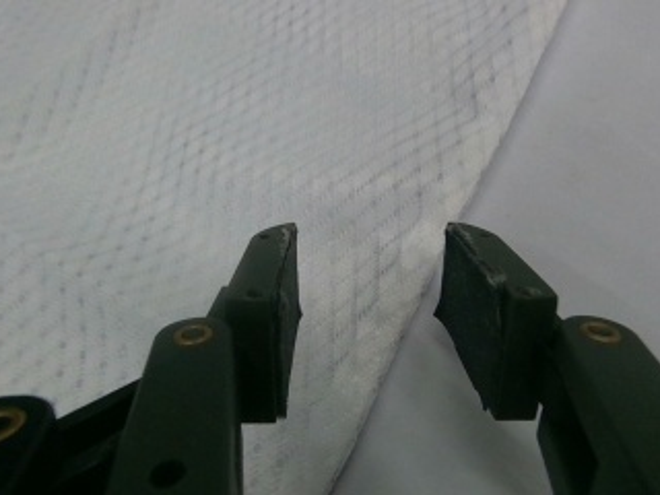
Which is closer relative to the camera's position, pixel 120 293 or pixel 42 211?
pixel 120 293

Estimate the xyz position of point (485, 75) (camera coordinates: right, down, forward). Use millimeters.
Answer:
(50, -56, 143)

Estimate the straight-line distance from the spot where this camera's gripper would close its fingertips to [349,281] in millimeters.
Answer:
12

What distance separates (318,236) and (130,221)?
0.197 feet

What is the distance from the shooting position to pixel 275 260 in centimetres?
8.4

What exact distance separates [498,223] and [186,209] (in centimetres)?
9.2

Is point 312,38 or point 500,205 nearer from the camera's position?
point 500,205

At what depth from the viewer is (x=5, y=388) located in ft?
0.342

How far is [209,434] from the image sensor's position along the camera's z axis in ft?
0.166

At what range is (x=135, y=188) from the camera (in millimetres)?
146

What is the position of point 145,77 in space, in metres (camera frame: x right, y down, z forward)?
(-0.067, -0.062, 0.164)

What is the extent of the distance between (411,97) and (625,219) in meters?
0.072

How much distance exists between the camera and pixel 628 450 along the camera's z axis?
49mm

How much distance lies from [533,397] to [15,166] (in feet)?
0.570

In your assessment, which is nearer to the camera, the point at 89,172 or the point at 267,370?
the point at 267,370

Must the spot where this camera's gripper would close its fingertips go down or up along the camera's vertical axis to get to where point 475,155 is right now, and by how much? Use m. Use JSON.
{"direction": "up", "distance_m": 0.034}

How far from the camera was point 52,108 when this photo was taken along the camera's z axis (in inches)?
6.43

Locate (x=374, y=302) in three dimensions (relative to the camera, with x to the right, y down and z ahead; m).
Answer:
(0.012, 0.014, 0.117)

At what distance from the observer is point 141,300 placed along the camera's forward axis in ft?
0.390

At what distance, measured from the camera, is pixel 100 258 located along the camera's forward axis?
13.6cm

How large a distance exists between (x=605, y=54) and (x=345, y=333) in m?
0.121

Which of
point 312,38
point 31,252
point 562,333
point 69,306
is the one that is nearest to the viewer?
point 562,333

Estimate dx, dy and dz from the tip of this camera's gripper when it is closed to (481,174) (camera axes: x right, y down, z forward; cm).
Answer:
(3.1, -2.8, 1.6)

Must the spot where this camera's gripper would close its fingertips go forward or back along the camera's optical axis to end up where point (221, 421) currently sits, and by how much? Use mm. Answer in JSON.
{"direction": "back", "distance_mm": 60}

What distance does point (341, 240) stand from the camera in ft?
0.414

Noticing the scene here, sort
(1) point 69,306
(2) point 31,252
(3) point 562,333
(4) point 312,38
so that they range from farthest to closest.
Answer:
(4) point 312,38 > (2) point 31,252 > (1) point 69,306 > (3) point 562,333

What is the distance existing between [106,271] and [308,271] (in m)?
0.061
